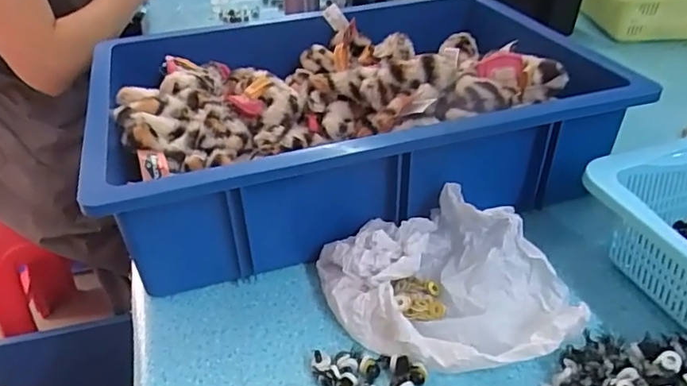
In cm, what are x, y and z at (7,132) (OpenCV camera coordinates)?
(-52.4, -9.5, 84.1)

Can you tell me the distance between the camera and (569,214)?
51.1 centimetres

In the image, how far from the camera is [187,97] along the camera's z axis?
1.647ft

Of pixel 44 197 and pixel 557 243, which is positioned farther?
pixel 44 197

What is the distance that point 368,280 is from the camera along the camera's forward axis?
1.292ft

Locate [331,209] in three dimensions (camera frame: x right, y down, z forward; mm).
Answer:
(-9, 13, 425)

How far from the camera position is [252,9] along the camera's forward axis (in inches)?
39.23

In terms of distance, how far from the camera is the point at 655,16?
84.2 cm

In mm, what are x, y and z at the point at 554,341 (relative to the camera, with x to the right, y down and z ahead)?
(128, 91, 341)

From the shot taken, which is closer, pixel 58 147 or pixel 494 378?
pixel 494 378

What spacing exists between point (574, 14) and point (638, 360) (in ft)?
2.281

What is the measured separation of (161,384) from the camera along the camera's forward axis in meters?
0.364

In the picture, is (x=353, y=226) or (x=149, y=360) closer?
(x=149, y=360)

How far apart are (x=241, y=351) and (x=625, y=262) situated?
0.301 meters

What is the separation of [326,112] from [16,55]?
1.566ft

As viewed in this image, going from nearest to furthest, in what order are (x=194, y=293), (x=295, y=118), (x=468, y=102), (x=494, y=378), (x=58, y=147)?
(x=494, y=378)
(x=194, y=293)
(x=468, y=102)
(x=295, y=118)
(x=58, y=147)

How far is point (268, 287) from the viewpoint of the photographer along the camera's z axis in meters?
0.438

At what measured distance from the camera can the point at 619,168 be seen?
42.8 cm

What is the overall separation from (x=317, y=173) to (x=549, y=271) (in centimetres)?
17.7

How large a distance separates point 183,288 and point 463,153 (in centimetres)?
24.1

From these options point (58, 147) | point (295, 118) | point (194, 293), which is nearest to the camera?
point (194, 293)

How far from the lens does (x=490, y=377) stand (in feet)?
1.210

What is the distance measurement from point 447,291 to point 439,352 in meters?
0.057
